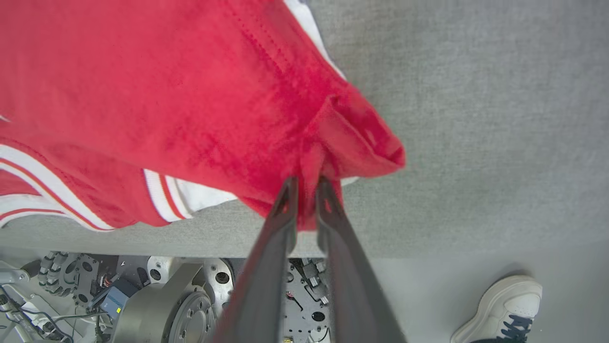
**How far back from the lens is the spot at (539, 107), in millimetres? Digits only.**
114

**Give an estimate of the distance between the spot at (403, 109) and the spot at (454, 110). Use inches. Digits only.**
1.0

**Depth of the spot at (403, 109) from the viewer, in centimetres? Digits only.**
12.0

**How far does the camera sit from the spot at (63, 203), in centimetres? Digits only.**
14.9

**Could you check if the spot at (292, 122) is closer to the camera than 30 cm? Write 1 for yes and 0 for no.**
1

